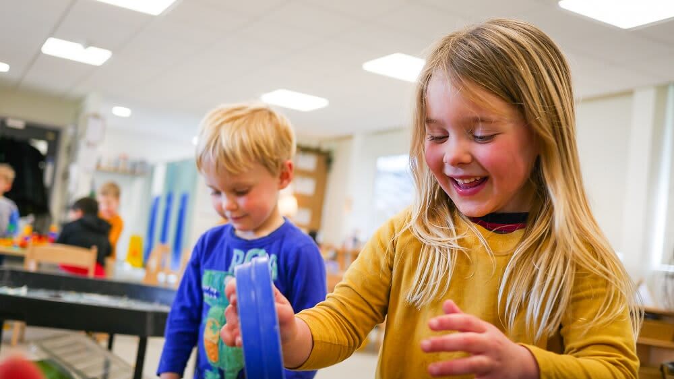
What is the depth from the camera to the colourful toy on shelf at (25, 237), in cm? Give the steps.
Edges: (29, 224), (22, 248)
Real size parallel to the image plane ≈ 23.0 cm
Apparent size = √((29 − 22)² + (248 − 224)²) = 25 px
Focal length ≈ 630 px
Depth = focal length × real size ÷ apparent size = 630 × 23.0 ÷ 25 = 579.6 cm
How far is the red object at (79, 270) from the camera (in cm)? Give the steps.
Edges: (59, 266), (105, 271)
Real size parallel to the image plane ≈ 33.0 cm
Apparent size = √((105 − 59)² + (271 − 266)²) = 46 px
Depth = focal length × real size ÷ apparent size = 630 × 33.0 ÷ 46 = 452.0 cm
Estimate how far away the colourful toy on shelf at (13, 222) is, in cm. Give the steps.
Edges: (15, 210), (10, 237)
Real size parallel to the image plane ≈ 25.3 cm
Apparent size = √((15 − 10)² + (237 − 210)²) = 27 px
Depth = focal length × real size ÷ apparent size = 630 × 25.3 ÷ 27 = 590.3 cm
